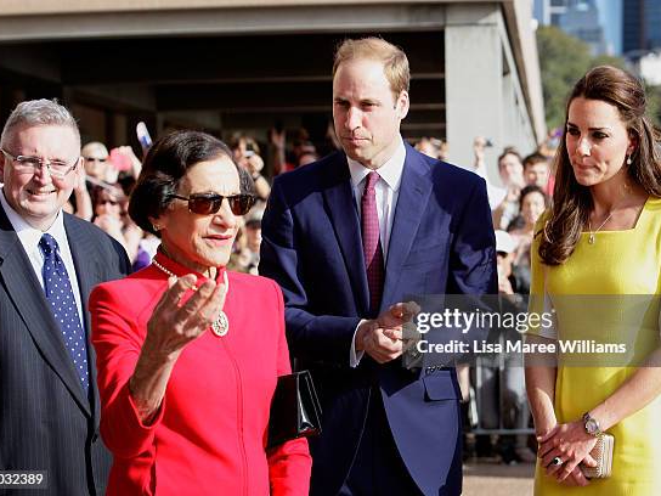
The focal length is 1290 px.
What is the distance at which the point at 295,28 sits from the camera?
1536 cm

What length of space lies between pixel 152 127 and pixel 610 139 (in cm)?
2687

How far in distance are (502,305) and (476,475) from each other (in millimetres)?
5463

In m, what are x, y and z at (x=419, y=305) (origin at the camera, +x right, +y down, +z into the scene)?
(0.28, 0.18, 4.08)

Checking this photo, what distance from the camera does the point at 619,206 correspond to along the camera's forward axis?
4133mm

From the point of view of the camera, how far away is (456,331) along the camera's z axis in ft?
13.6

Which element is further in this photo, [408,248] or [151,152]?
[408,248]

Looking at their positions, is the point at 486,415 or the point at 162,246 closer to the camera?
the point at 162,246

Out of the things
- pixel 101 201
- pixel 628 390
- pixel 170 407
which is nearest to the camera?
pixel 170 407

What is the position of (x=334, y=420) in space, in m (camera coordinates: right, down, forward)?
(0.01, 0.55, 4.15)

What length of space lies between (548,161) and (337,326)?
27.6ft

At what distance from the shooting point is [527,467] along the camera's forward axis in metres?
10.2

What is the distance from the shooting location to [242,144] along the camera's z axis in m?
11.2

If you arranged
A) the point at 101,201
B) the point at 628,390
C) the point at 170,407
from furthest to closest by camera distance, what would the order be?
the point at 101,201, the point at 628,390, the point at 170,407

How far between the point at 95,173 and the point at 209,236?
7388 millimetres

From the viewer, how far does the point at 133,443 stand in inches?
119

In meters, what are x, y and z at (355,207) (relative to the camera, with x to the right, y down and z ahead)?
(0.08, -0.14, 4.28)

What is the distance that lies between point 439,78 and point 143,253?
62.9 ft

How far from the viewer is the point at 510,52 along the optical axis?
21395mm

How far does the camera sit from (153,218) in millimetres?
3344

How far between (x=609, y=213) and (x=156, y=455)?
5.82ft

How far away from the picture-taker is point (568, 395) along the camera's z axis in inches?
159

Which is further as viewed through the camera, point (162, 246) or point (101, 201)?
point (101, 201)
